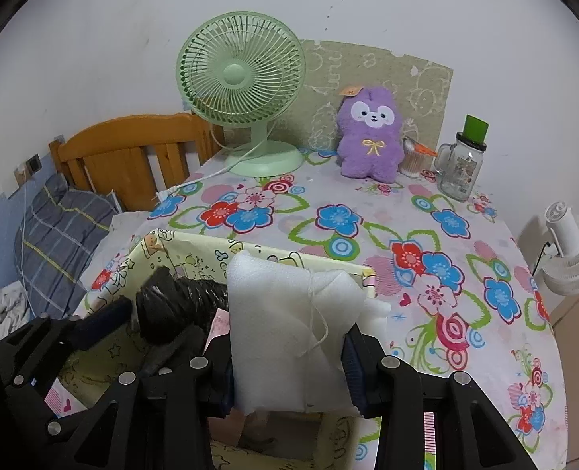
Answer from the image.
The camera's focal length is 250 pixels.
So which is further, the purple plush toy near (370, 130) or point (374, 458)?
The purple plush toy near (370, 130).
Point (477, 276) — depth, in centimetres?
~28.1 cm.
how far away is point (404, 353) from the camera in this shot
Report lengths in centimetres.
~20.7 cm.
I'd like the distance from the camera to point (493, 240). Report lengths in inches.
~13.6 in.
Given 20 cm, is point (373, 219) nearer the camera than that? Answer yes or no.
No.
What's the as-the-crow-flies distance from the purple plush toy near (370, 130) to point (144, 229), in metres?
~0.451 m.
